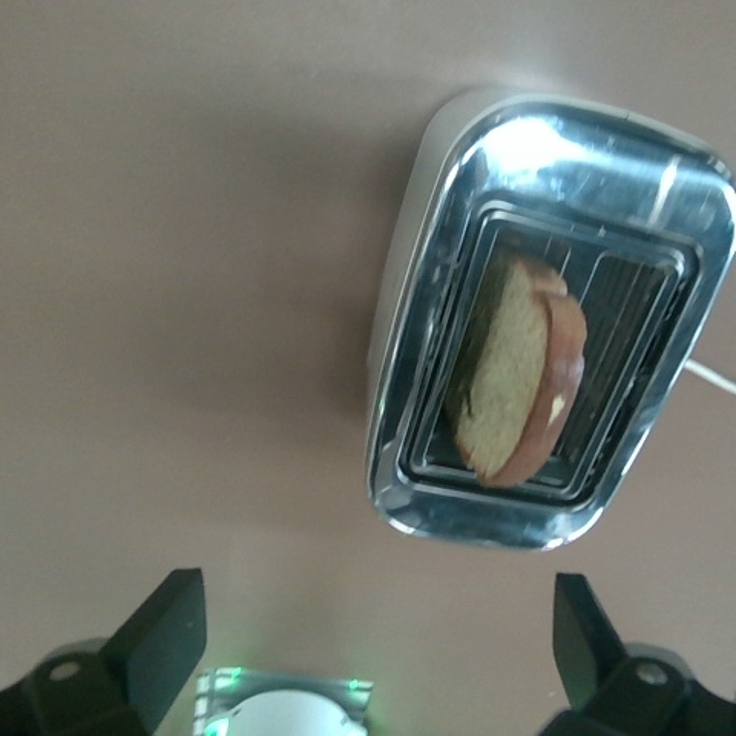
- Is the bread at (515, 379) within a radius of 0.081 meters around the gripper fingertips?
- No
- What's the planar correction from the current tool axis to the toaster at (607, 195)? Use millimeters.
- Aligning the claw with the toaster at (607, 195) in the end effector's frame takes 95 millimeters to the right and 126 millimeters up.
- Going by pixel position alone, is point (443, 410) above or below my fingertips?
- In the frame, point (443, 410) is above the fingertips.
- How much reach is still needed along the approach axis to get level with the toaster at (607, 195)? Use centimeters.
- The toaster at (607, 195) lies ahead of the gripper tips, along the gripper axis, by 12.1 centimeters.
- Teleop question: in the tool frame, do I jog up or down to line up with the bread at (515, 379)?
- To aim directly at the bread at (515, 379), the end effector must shift, in its own frame, up.
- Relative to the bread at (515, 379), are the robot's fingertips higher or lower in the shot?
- In the shot, the robot's fingertips appear lower than the bread at (515, 379).
